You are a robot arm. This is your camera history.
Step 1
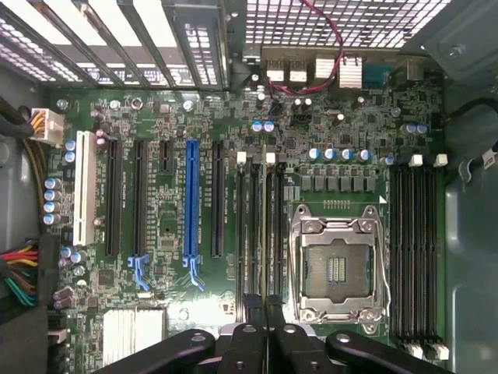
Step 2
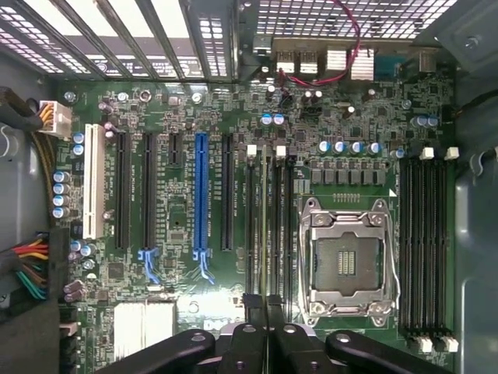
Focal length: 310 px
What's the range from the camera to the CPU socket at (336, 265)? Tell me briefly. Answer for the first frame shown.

It's about 24.4 cm away.

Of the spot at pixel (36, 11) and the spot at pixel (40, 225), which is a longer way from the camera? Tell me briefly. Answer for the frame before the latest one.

The more distant is the spot at pixel (40, 225).

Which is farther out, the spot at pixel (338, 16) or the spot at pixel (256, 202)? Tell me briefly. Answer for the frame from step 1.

That's the spot at pixel (256, 202).

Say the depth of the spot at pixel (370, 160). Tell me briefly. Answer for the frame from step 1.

The camera is 25.1 cm from the spot at pixel (370, 160).

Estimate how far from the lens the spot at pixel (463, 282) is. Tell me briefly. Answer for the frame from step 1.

23.3 cm, roughly.

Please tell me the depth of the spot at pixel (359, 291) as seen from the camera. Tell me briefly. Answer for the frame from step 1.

Somewhere near 24.4 cm.

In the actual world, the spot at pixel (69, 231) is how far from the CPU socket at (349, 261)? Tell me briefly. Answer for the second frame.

I'd say 22.1 cm.

